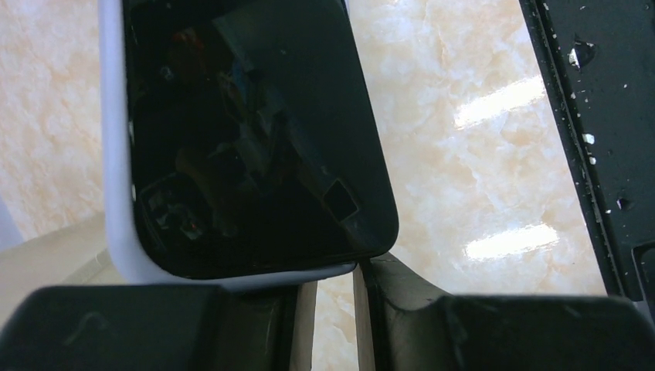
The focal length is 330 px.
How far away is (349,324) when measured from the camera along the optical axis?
369 millimetres

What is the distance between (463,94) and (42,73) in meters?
0.50

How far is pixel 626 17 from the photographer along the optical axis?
236 mm

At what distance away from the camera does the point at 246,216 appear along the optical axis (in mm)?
71

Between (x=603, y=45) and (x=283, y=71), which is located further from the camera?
(x=603, y=45)

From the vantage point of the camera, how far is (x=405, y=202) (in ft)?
1.05

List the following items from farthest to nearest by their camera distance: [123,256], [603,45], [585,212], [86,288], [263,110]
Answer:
[585,212], [603,45], [263,110], [123,256], [86,288]

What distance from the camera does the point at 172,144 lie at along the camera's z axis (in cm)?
6.5

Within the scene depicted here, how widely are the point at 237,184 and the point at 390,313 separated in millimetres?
41

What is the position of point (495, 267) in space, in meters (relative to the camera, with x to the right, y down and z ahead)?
(0.151, 0.076, 0.308)

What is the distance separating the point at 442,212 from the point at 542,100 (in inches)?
4.86

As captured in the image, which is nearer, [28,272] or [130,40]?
[130,40]

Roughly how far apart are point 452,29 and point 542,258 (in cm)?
21.3

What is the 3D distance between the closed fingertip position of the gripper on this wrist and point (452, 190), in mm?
189

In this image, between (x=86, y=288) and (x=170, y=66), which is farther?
(x=170, y=66)

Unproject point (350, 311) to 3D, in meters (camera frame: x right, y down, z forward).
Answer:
(0.019, 0.138, 0.365)

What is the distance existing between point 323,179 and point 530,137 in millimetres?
252

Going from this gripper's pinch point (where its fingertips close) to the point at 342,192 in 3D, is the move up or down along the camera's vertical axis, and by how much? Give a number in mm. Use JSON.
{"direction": "up", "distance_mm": 17}

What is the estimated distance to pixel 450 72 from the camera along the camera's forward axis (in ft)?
0.92

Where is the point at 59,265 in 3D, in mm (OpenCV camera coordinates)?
(-257, 75, 311)

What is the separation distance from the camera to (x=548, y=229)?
0.944 feet

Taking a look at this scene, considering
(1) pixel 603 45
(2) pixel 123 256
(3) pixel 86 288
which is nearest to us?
(3) pixel 86 288

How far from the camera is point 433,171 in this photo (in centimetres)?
30.5

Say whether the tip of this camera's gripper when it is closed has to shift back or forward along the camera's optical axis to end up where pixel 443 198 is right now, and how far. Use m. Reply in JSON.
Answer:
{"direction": "forward", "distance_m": 0.158}

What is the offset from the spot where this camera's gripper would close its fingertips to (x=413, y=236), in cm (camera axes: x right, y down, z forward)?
(7.8, 3.0, 17.5)

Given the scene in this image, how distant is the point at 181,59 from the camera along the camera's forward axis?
7.0 centimetres

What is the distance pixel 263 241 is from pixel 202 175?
1.9 cm
